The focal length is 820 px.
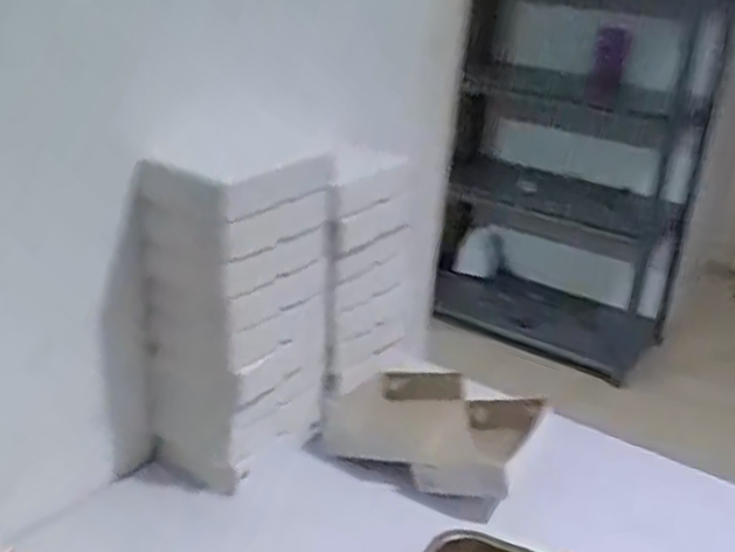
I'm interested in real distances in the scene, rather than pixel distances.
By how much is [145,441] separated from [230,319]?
198mm

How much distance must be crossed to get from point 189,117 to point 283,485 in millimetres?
486

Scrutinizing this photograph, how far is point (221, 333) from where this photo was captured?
2.743 feet

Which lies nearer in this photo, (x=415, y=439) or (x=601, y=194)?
(x=415, y=439)

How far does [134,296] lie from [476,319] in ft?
5.987

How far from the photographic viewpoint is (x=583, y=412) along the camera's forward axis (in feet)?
9.047

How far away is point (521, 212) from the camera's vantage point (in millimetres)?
2361

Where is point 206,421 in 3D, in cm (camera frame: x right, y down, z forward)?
(-17.4, 15.7, 88.5)

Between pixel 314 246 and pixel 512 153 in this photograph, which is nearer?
pixel 314 246

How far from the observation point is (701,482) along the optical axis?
0.990 meters

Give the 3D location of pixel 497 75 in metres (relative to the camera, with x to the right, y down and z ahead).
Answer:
(0.301, -0.465, 1.884)

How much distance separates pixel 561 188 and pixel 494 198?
9.96 inches

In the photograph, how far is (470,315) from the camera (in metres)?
2.583

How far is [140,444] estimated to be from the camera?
0.920 m

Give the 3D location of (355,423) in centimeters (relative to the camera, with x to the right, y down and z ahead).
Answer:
(-1.5, 18.5, 102.0)

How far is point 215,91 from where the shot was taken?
102.8cm

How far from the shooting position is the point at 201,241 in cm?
80.0

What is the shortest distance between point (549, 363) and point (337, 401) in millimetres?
1679

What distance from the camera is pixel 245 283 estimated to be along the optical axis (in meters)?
0.823

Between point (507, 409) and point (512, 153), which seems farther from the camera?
point (512, 153)

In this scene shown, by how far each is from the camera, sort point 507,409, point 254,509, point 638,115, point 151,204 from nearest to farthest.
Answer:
point 151,204
point 254,509
point 507,409
point 638,115

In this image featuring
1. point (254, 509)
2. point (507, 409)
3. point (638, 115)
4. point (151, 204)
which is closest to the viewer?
point (151, 204)

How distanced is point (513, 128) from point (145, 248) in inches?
55.44
